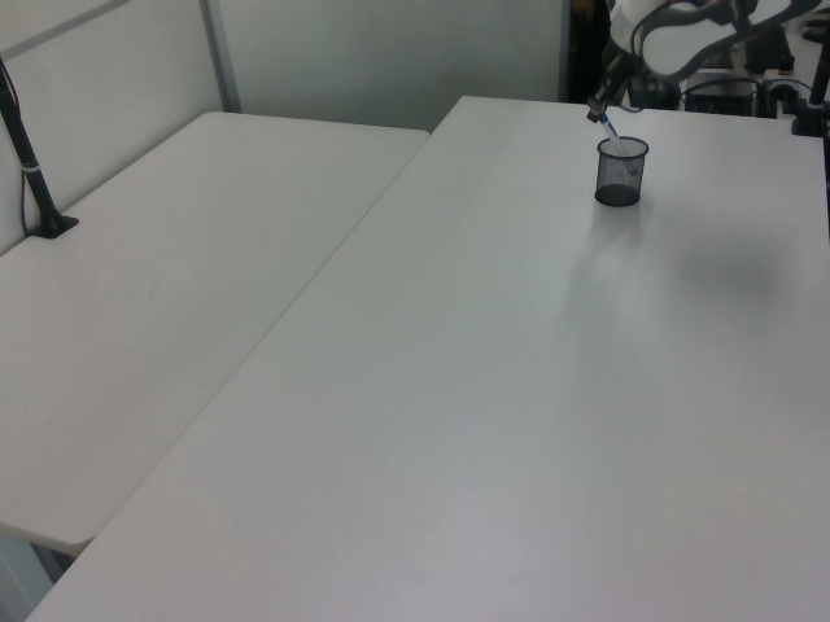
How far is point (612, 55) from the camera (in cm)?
125.3
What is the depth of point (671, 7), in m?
1.08
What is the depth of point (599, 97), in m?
1.29
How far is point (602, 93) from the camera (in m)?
1.29
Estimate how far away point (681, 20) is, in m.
1.05
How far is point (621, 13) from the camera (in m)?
1.20
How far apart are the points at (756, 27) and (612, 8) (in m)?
0.30
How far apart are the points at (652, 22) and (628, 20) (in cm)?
11.6
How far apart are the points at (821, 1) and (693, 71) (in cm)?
17.9
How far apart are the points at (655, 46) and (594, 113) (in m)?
0.29
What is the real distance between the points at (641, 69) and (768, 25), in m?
0.29
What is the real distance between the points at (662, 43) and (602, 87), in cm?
22.5
